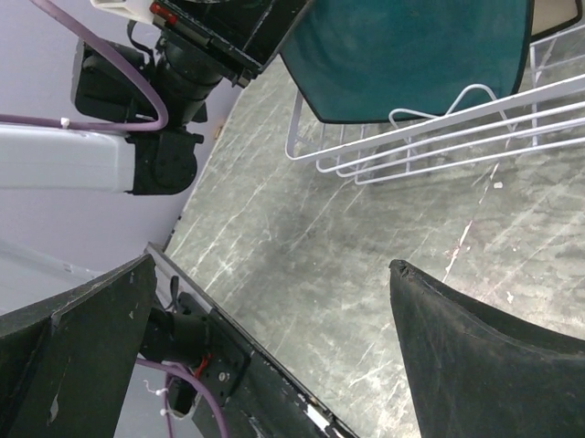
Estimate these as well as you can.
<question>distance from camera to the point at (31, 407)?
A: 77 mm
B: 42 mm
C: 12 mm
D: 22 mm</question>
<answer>A: 77 mm</answer>
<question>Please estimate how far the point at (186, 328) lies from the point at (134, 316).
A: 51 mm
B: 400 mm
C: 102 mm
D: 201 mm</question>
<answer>B: 400 mm</answer>
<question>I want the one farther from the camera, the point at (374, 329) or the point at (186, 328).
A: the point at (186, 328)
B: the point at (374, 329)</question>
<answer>A: the point at (186, 328)</answer>
